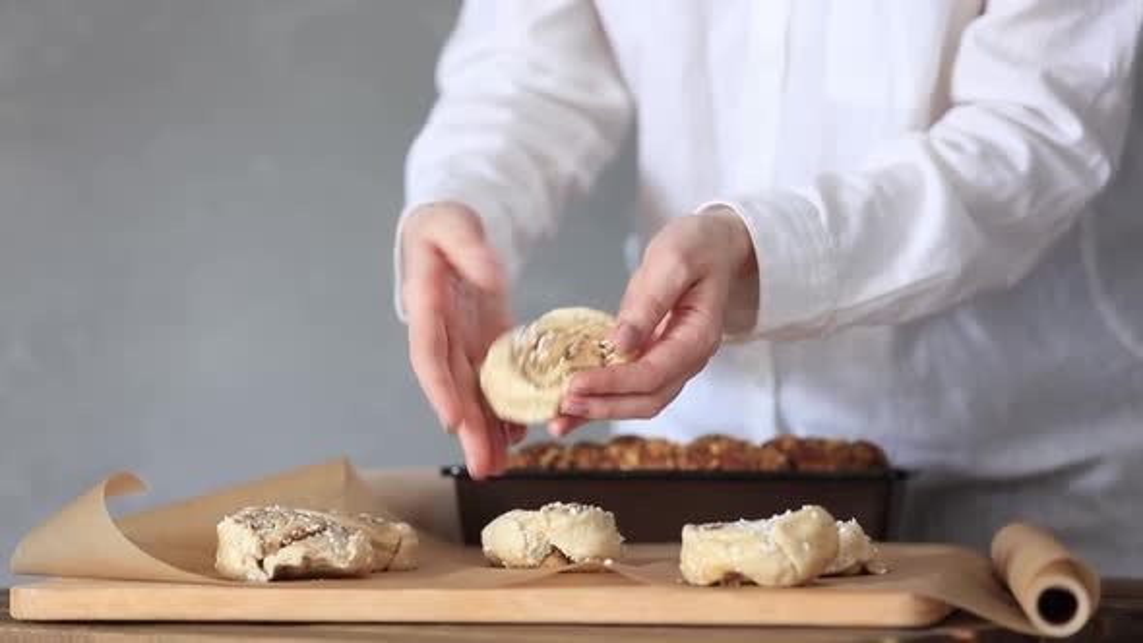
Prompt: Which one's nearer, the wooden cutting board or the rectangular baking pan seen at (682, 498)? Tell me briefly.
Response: The wooden cutting board, by the look of it.

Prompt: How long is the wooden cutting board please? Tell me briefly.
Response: 51cm.

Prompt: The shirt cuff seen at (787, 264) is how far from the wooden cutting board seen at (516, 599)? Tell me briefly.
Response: 33cm or so.

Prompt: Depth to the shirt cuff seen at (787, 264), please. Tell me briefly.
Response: 164cm.

